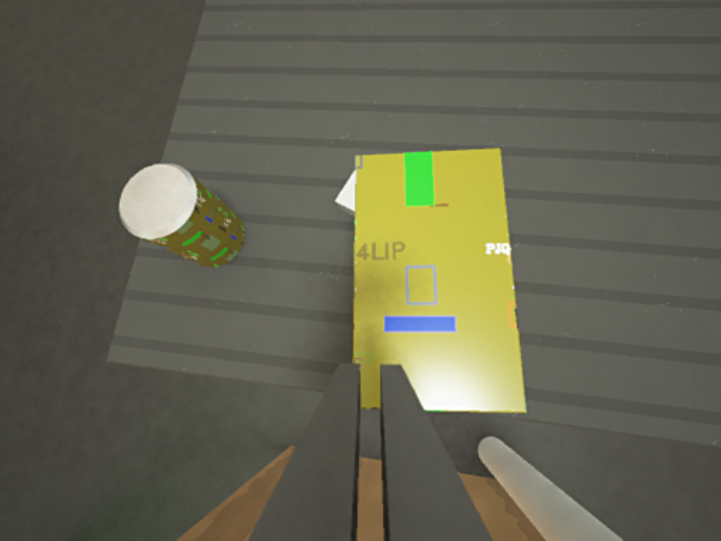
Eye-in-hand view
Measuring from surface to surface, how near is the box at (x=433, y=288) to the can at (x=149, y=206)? approximately 157 millimetres
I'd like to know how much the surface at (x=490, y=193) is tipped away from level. approximately 0 deg
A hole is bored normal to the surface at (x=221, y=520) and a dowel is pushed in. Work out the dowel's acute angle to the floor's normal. approximately 90 deg
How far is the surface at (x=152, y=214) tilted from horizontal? approximately 0 deg
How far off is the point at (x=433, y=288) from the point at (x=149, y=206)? approximately 270 millimetres
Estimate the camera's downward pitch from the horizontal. approximately 75 deg
